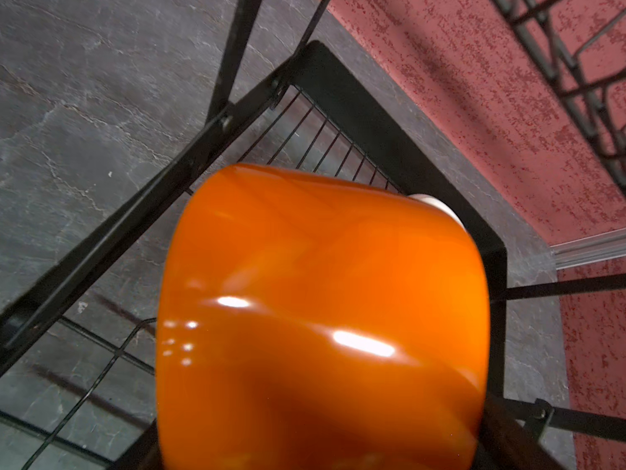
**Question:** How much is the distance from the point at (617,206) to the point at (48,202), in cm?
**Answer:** 73.0 cm.

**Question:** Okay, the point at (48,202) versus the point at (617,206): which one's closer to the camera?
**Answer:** The point at (48,202).

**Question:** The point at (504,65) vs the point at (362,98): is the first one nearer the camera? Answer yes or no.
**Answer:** No.

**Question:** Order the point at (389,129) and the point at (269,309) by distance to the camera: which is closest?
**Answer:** The point at (269,309).

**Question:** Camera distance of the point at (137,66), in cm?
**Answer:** 22.4 cm.

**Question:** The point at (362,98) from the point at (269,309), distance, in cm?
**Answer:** 24.0 cm.

